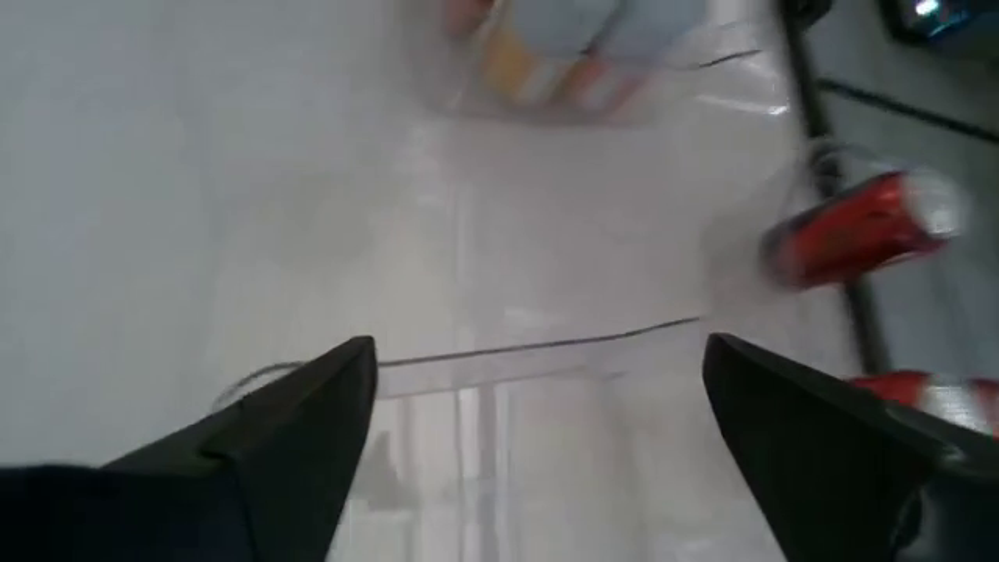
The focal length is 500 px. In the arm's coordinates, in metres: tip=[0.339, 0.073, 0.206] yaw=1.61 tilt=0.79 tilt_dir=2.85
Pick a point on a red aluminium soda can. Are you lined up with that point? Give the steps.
Red aluminium soda can: pixel (893, 219)
Spot straight below the gripper: (404, 440)
Offset right in the image ~ 0.323 m
Offset up in the image ~ 0.150 m
Image right, in the arm's axes = (cos(yaw), sin(yaw)) = (cos(1.61), sin(1.61)) = (-0.039, 0.999)
Image up, in the arm's axes = (-sin(yaw), cos(yaw)) = (-0.999, -0.039)
Move = offset right * image right + offset up * image up = 0.323 * (-0.039, 0.999) + 0.150 * (-0.999, -0.039) = (-0.162, 0.317) m
Target = tip + move = (0.339, 0.073) + (-0.162, 0.317) = (0.177, 0.390) m
Length of the move = sqrt((-0.162)**2 + 0.317**2) = 0.356 m
Lined up (within 0.02 m)? 0.356 >= 0.02, so no
